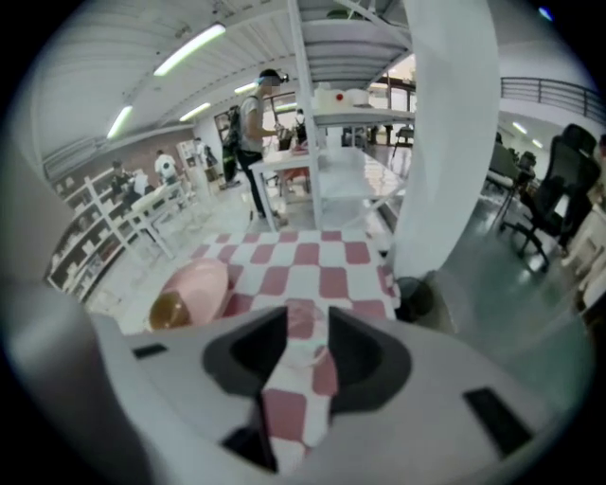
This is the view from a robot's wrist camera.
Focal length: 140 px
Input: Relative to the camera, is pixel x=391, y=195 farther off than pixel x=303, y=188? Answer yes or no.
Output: no
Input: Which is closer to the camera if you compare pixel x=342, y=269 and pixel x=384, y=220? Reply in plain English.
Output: Pixel x=342, y=269 is nearer.
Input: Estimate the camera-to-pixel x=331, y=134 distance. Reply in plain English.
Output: It's roughly 4.01 m from the lens.
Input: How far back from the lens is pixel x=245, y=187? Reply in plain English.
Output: Somewhere near 3.20 m.
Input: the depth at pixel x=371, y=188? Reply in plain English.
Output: Maybe 0.78 m.
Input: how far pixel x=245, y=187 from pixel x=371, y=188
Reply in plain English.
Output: roughly 3.20 m
